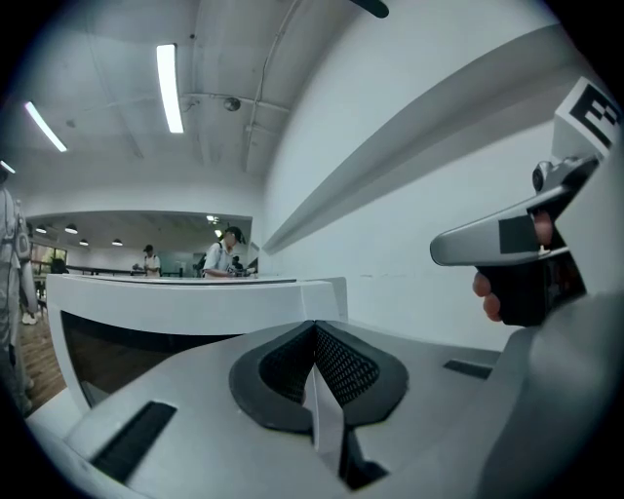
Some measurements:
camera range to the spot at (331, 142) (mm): 668
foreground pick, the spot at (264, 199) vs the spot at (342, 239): spot at (342, 239)
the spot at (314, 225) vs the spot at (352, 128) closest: spot at (352, 128)
